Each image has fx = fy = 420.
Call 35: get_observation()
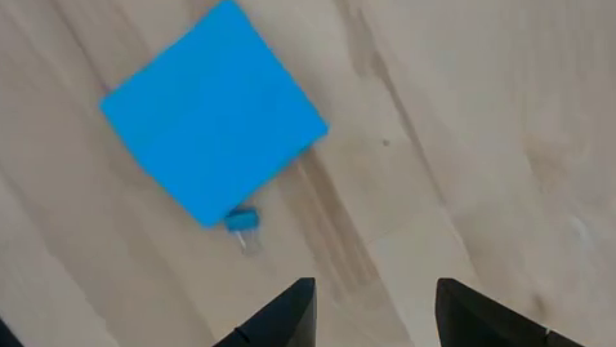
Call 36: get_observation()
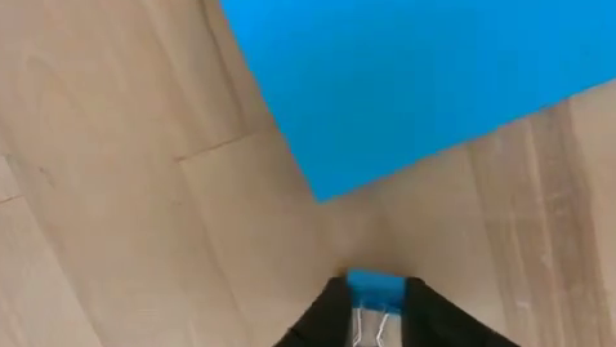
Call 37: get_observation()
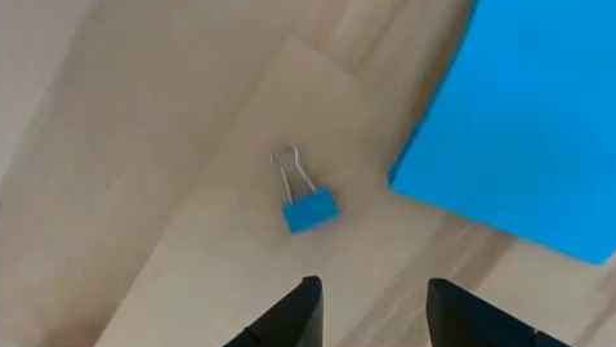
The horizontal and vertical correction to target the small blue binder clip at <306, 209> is 0.02 m to the left and 0.02 m up.
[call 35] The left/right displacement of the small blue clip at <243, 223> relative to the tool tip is 0.06 m to the left.
